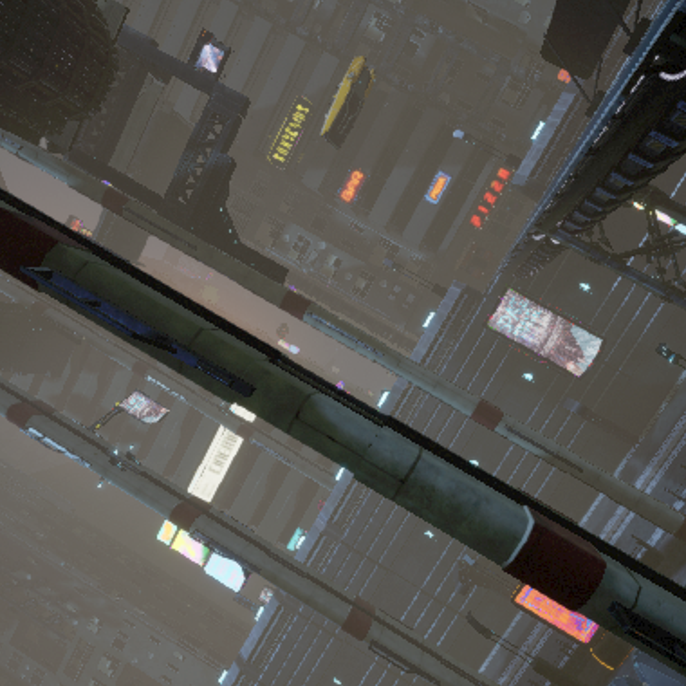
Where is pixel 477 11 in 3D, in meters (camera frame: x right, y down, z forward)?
(10.63, -25.65, 49.29)

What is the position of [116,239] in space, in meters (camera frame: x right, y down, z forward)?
(-17.31, -7.63, 45.71)

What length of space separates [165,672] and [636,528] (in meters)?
48.2

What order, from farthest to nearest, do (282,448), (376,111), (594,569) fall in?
(376,111), (282,448), (594,569)

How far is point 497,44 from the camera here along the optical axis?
51.8 metres

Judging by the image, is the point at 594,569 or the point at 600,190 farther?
the point at 600,190

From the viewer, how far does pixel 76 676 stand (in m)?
55.8

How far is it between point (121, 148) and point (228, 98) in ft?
47.0

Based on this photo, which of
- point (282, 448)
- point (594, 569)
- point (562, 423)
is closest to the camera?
point (594, 569)

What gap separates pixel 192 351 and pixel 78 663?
211 feet

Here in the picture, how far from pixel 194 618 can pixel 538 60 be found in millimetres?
61696

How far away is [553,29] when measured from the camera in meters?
21.3

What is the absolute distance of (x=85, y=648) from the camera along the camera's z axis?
182ft

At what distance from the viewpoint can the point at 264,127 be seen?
47664 millimetres

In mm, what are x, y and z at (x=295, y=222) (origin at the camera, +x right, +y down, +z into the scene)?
(-3991, -9735, 50256)

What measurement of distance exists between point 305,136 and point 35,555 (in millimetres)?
47840

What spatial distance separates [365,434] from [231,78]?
46423 mm

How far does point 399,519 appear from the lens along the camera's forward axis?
35879mm

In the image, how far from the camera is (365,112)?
46534 mm

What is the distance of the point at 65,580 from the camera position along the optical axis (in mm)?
55956

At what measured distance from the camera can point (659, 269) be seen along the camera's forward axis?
21974 mm

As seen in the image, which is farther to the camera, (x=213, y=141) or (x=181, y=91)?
(x=181, y=91)

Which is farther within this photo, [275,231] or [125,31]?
[275,231]
